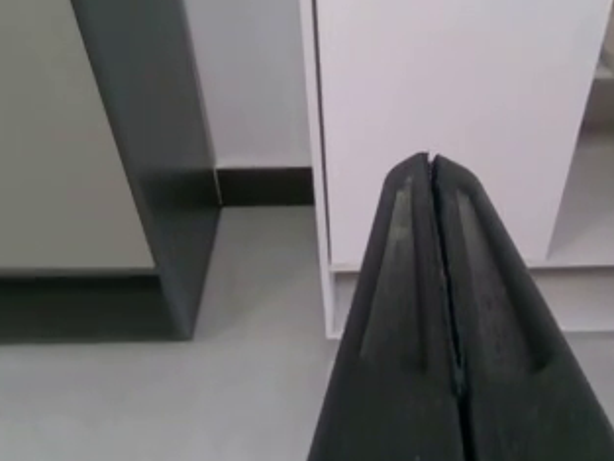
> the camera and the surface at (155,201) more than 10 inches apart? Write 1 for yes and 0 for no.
1
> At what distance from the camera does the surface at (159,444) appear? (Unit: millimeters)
around 733 millimeters
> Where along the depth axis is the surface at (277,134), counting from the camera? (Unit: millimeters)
around 919 millimeters
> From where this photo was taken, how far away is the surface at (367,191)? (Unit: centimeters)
around 63.2 centimeters
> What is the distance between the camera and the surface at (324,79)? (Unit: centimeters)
around 55.0 centimeters
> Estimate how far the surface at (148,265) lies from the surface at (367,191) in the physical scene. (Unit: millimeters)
around 262 millimeters
